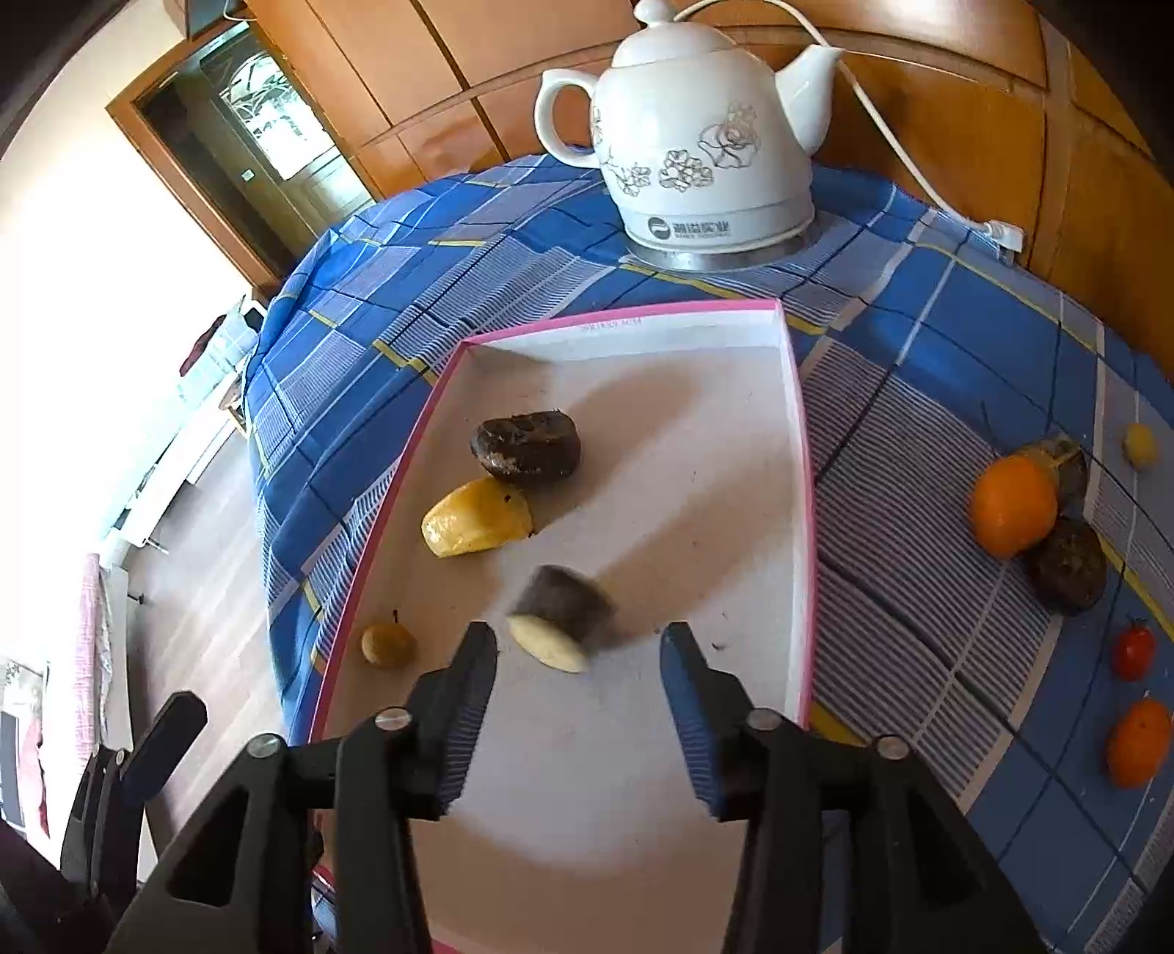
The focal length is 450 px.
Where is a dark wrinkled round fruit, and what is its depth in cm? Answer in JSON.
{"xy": [523, 448], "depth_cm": 18.7}
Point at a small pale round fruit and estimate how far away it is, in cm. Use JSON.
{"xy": [389, 647], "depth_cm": 18.0}
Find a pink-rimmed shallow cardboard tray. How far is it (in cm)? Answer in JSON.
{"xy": [577, 839], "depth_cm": 13.4}
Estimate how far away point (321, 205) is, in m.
2.87
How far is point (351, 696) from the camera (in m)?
0.18
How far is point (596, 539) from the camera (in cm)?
19.2
